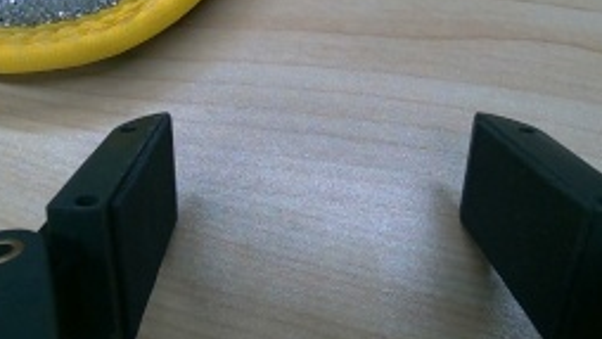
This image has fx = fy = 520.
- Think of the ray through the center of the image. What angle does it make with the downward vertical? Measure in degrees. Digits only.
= 24
